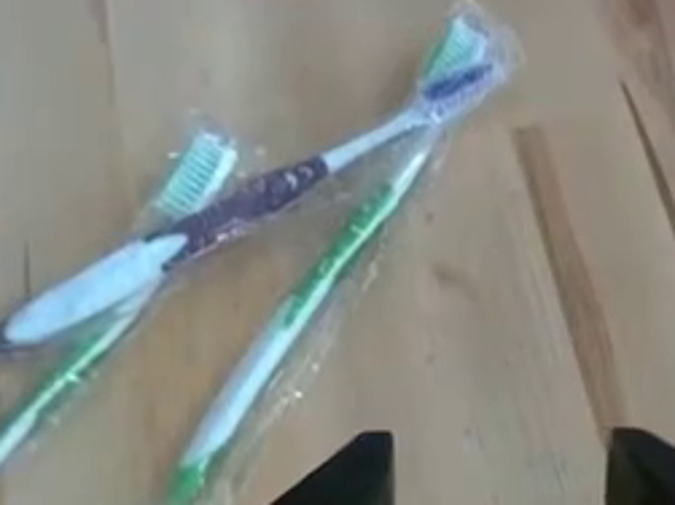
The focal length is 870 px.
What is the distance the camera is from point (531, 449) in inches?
10.08

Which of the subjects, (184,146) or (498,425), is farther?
(184,146)

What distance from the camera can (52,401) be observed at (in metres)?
0.275

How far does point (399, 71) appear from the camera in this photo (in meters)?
0.316

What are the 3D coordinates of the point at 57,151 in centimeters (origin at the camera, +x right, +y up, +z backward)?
(-9.3, 3.3, -31.3)

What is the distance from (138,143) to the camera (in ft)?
1.023

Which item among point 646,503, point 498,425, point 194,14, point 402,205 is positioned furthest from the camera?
point 194,14

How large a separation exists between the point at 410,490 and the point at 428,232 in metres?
0.085

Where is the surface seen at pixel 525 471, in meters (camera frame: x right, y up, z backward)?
(0.056, -0.065, -0.253)

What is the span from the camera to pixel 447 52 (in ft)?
1.041

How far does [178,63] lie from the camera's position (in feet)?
1.065

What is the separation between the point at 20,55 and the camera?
33.1cm

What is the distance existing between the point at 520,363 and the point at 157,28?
178mm

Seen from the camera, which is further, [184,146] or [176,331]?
[184,146]

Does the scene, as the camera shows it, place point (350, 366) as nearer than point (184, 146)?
Yes

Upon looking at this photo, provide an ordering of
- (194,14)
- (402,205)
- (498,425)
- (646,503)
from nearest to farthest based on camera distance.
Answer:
(646,503), (498,425), (402,205), (194,14)

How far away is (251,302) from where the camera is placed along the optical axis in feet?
0.931

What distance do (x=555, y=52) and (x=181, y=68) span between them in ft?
0.434

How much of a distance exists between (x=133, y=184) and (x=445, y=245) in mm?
106

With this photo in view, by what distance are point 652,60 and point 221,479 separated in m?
0.206

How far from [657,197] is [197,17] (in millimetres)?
176

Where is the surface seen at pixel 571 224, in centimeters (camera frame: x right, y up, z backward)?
(7.7, 0.9, -28.6)

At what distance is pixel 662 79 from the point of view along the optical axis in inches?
12.07
